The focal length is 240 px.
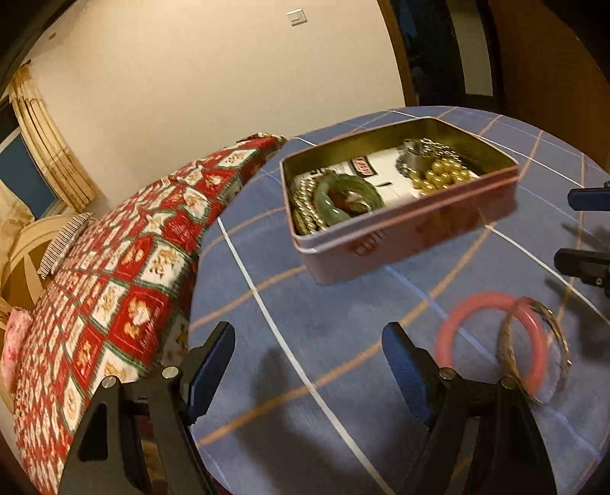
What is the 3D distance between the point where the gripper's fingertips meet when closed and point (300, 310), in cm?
2.9

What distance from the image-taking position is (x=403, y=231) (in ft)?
0.48

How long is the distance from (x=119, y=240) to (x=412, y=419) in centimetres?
62.3

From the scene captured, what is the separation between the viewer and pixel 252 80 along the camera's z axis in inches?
41.90

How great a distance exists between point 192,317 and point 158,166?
2.13 metres

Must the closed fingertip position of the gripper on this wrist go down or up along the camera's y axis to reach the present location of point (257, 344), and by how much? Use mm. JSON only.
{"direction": "down", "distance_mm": 20}

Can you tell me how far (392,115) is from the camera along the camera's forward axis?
349 millimetres

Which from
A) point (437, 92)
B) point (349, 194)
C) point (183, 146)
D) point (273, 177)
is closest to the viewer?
point (349, 194)

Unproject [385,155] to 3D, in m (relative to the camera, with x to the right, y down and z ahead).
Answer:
(0.094, -0.131, 0.254)

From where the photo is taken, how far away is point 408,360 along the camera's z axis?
0.08 m

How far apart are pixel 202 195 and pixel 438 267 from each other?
37.0 centimetres

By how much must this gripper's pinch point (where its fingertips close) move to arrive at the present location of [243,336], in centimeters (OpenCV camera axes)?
(-4.4, 1.7, 2.3)

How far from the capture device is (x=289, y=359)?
0.440 ft

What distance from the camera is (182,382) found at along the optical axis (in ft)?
0.21

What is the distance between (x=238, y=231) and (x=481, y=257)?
0.741ft

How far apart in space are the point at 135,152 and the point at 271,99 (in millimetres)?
1397

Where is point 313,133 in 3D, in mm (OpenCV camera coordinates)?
(10, -236, 383)

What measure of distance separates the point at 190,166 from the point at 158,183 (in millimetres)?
155

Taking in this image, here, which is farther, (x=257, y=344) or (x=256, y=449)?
(x=257, y=344)

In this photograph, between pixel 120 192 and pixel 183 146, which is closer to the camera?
pixel 183 146

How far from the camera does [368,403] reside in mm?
102

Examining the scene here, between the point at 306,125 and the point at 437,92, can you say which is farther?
the point at 437,92

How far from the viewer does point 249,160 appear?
443 mm

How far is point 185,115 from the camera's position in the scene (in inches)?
50.11

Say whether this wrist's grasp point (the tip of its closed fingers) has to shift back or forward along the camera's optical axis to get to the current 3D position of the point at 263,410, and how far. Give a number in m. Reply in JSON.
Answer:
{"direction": "back", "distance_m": 0.021}

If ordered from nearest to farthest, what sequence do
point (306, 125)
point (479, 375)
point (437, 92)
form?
point (479, 375), point (306, 125), point (437, 92)

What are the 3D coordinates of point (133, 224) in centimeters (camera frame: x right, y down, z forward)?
(-41.2, -8.9, 43.9)
